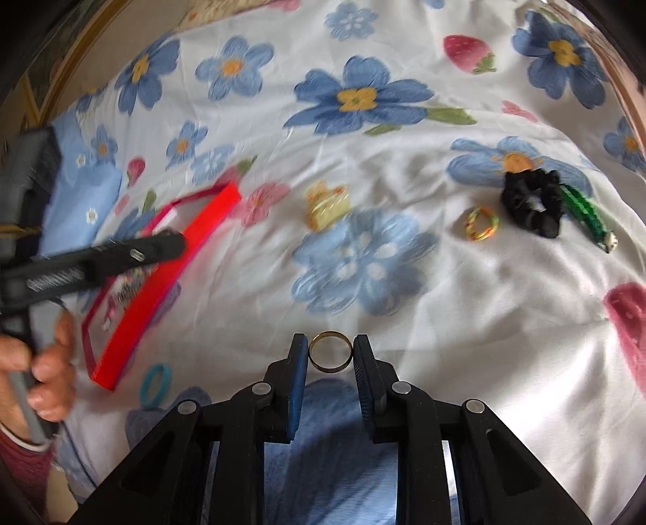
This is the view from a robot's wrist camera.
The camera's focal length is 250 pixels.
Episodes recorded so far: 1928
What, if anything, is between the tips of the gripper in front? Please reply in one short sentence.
A thin gold-coloured ring is between the gripper's tips.
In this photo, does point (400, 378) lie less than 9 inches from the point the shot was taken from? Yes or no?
yes
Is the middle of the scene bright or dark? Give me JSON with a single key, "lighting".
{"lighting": "bright"}
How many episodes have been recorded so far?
1928 episodes
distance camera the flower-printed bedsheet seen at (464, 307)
The depth is 5.1 inches.
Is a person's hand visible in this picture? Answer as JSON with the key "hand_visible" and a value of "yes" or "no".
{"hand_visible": "yes"}
